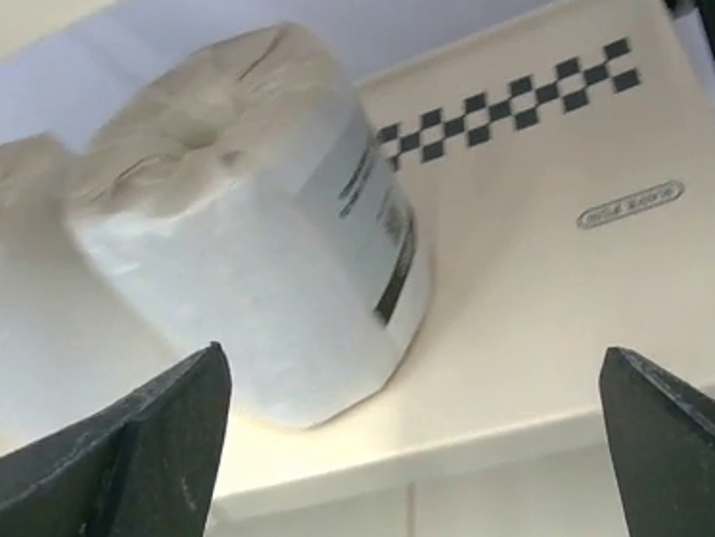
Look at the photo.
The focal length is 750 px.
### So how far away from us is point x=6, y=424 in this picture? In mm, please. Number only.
310

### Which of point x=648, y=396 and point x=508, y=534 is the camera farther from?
point x=508, y=534

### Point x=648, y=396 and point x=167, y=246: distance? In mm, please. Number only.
146

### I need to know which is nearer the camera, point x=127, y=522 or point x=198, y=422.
point x=127, y=522

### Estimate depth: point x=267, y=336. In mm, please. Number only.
245

